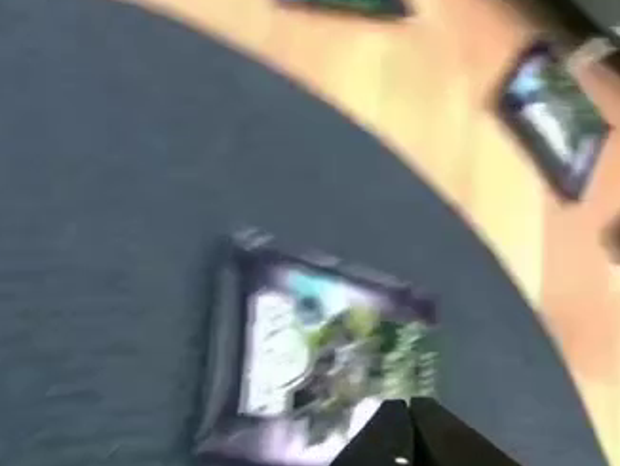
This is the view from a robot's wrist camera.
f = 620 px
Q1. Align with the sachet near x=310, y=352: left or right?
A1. left

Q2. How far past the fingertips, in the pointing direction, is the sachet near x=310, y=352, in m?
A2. 0.066

